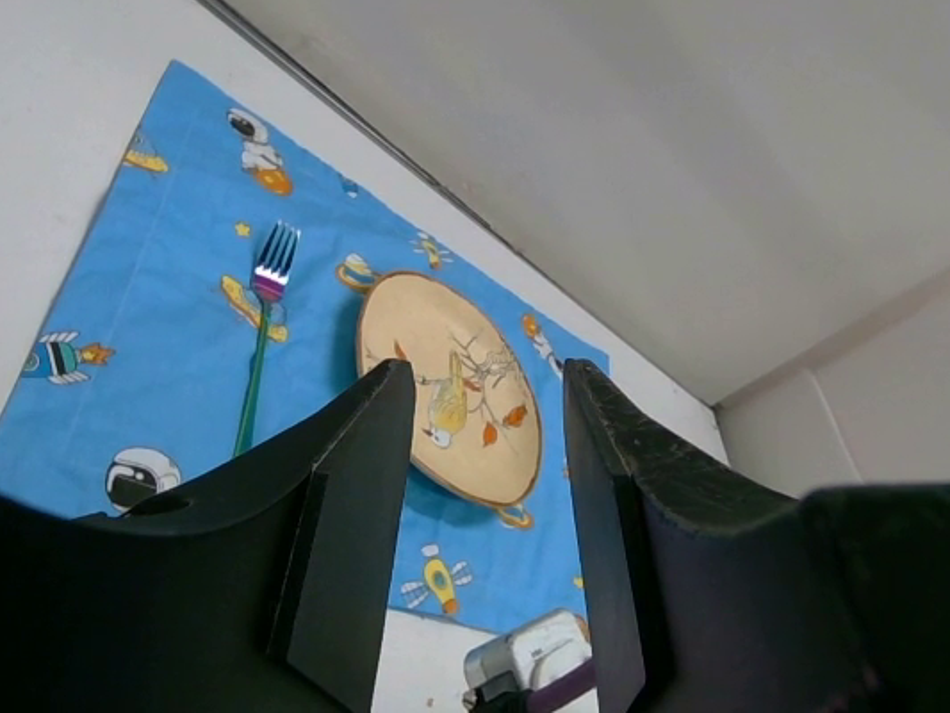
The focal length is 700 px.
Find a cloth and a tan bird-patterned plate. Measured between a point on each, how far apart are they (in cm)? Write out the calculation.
Cloth: pixel (123, 409), depth ≈ 34.4 cm
Tan bird-patterned plate: pixel (476, 444), depth ≈ 54.3 cm
Difference in the image plane ≈ 17.6 cm
Depth difference = 54.3 - 34.4 = 19.9 cm
Total distance = √(difference in the image plane² + depth difference²) = √(17.6² + 19.9²) = 26.6 cm
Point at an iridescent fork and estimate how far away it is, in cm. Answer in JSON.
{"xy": [275, 262], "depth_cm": 48.0}
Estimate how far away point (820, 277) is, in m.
0.94
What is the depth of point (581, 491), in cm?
11.1
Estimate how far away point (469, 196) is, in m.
0.80
